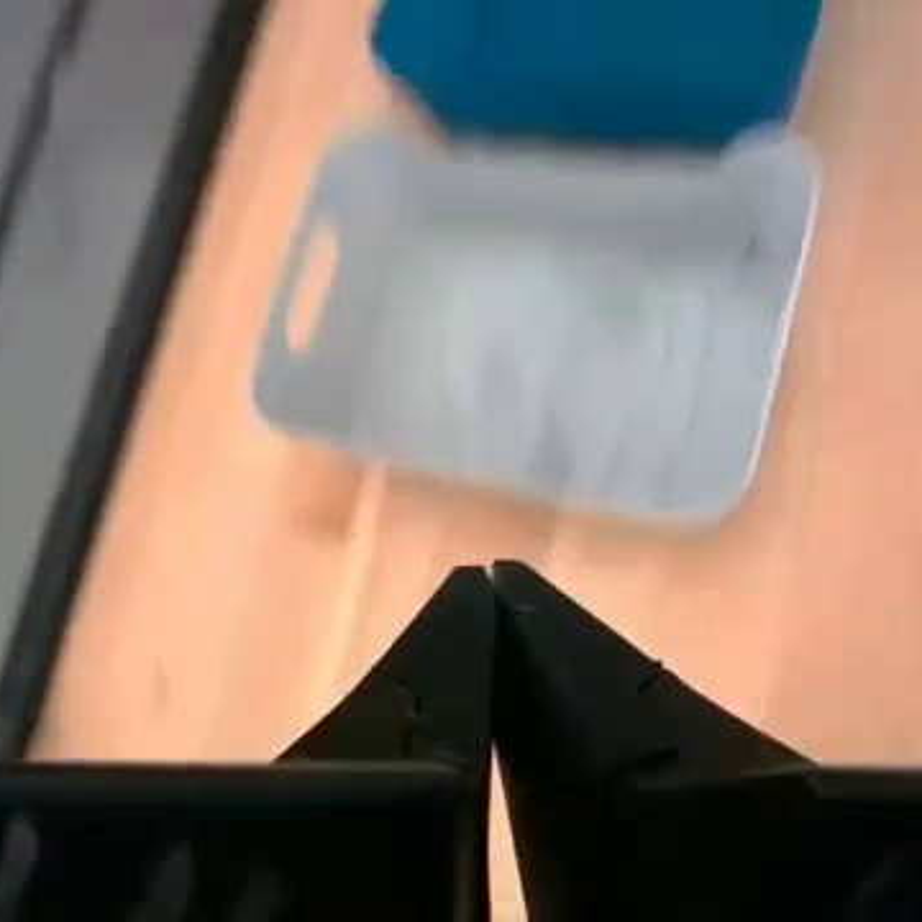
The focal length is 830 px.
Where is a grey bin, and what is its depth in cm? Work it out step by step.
Position in the image: (536, 359)
Opposite edges: (295, 238), (783, 343)
Size in pixels = √((783 - 295)² + (343 - 238)²) = 499 px
Real size ≈ 20.7 cm
Distance = focal length · real size / size in pixels = 830 · 20.7 / 499 = 34.4 cm
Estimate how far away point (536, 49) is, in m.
0.41
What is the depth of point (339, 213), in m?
0.36
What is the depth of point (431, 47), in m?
0.41
